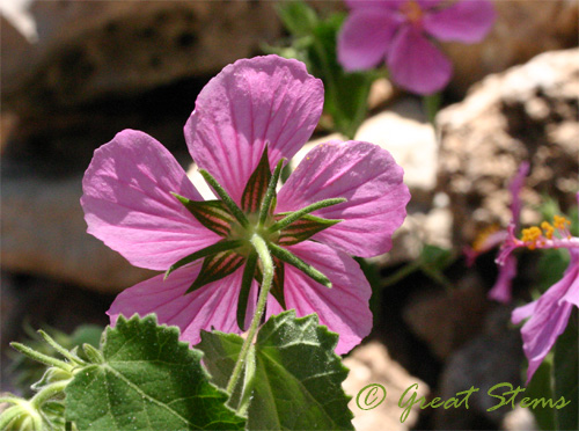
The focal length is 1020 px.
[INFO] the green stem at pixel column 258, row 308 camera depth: 10 centimetres
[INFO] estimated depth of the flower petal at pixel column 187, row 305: 12 centimetres
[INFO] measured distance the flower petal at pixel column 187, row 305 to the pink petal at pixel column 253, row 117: 2 centimetres
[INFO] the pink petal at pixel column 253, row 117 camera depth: 12 centimetres
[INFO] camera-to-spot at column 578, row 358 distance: 14 centimetres
